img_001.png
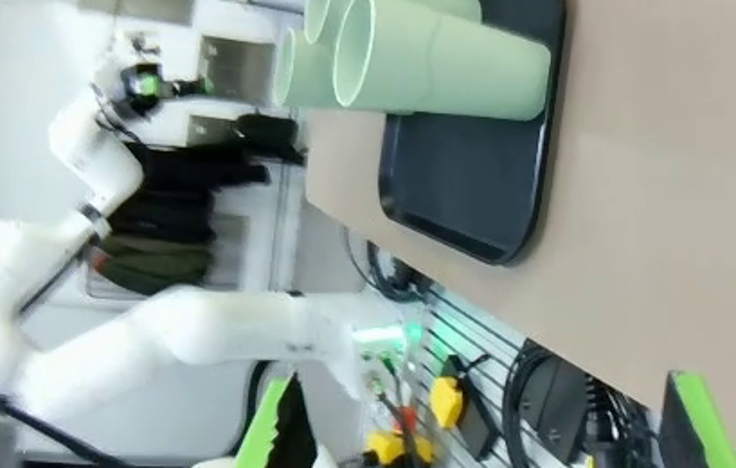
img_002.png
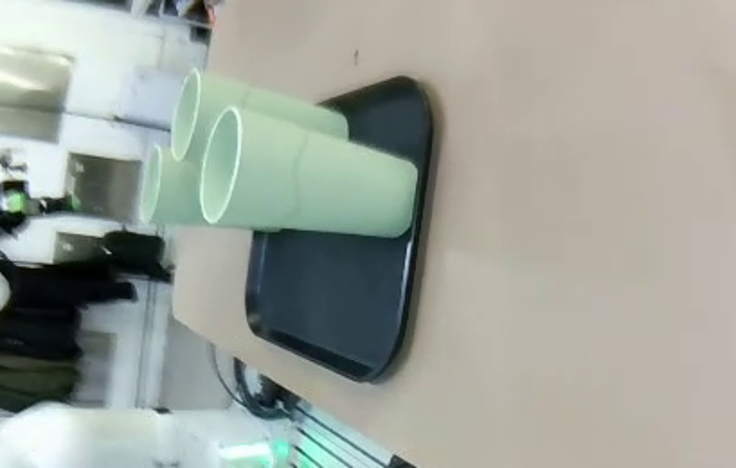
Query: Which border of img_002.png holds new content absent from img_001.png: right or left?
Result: right
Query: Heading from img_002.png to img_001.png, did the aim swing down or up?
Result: down
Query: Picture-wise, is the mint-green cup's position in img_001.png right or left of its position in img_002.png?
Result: right
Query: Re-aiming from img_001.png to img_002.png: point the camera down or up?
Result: up
